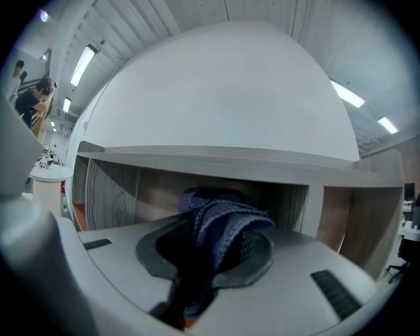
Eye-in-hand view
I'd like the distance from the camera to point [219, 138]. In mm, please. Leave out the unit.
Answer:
210
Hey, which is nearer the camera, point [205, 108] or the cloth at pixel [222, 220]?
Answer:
cloth at pixel [222, 220]
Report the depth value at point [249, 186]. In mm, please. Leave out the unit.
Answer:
173
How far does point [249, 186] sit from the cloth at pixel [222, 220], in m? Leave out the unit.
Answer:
0.118
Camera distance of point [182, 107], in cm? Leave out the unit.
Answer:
25.4
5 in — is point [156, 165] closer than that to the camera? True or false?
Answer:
True.
